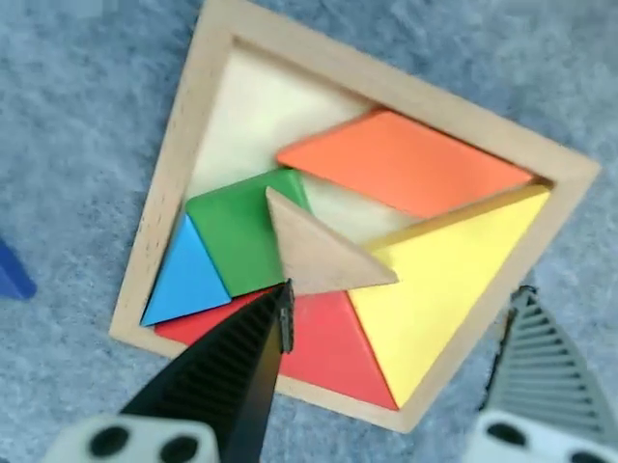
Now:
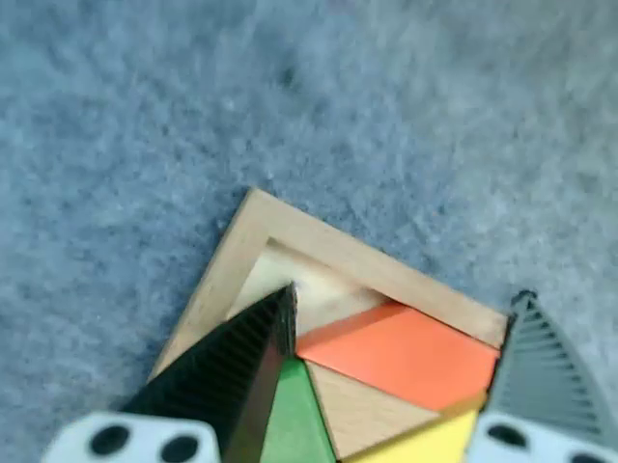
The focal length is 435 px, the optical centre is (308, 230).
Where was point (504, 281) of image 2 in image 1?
[509, 81]
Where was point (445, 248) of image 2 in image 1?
[435, 44]
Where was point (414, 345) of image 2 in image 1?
[395, 147]
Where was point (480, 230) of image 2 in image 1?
[474, 20]
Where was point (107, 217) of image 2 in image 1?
[98, 26]
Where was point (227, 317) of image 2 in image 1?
[213, 120]
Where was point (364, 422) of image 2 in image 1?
[353, 225]
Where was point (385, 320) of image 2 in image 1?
[362, 120]
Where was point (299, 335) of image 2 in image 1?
[284, 140]
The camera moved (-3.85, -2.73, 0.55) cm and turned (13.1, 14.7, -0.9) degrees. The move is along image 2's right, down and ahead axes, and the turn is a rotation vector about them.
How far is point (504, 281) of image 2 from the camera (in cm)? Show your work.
Match in image 1: (509, 81)
Lens distortion: small
Without the rotation = (509, 81) rotated by (-13.1, -14.7, 0.9) degrees = (380, 195)
Parallax in x = 380 - 504 = -124 px
Pixels from centre = 380 - 308 = 72 px
Depth = (focal length × move right - pixels from centre × move ahead) / parallax = (435 × (-3.85) - 72 × 0.55) / (-124) = (-1674.75 - 39.6) / (-124) = -1714.35 / (-124) = 13.8 cm
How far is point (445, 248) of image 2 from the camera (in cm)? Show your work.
Match in image 1: (435, 44)
Lens distortion: small
Without the rotation = (435, 44) rotated by (-13.1, -14.7, 0.9) degrees = (317, 159)
Parallax in x = 317 - 445 = -128 px
Pixels from centre = 317 - 308 = 9 px
Depth = (focal length × move right - pixels from centre × move ahead) / parallax = (435 × (-3.85) - 9 × 0.55) / (-128) = (-1674.75 - 4.95) / (-128) = -1679.7 / (-128) = 13.1 cm
